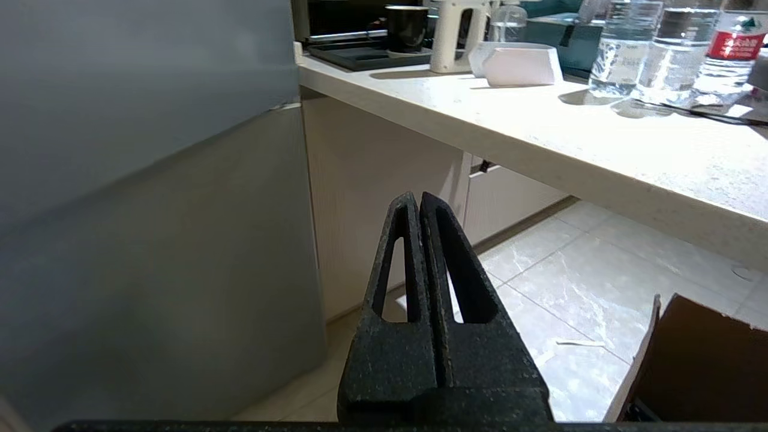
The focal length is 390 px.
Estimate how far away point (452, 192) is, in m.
1.34
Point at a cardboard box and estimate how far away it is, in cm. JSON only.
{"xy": [697, 375], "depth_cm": 87.2}
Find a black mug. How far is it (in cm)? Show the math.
Location: (406, 33)
Opposite edges: (387, 29), (426, 29)
Size in pixels = 426 - 387 = 39 px
Real size ~ 8.1 cm
Distance from the camera = focal length * real size / size in pixels = 390 * 8.1 / 39 = 81.0 cm
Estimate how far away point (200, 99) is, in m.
0.66
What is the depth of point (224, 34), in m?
0.64
